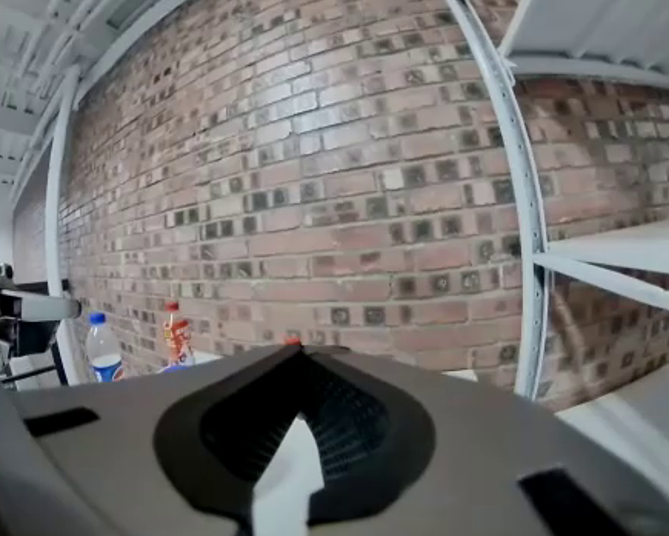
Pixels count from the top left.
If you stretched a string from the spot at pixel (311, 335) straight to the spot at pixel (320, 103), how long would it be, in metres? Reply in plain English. The vector from the spot at pixel (311, 335) to the spot at pixel (320, 103) has a length of 0.593 metres.
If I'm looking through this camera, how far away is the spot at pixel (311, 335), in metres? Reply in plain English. The estimated depth of the spot at pixel (311, 335) from the camera is 0.590 metres.
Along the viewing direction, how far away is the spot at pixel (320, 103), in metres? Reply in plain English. The spot at pixel (320, 103) has a depth from the camera of 0.499 metres.
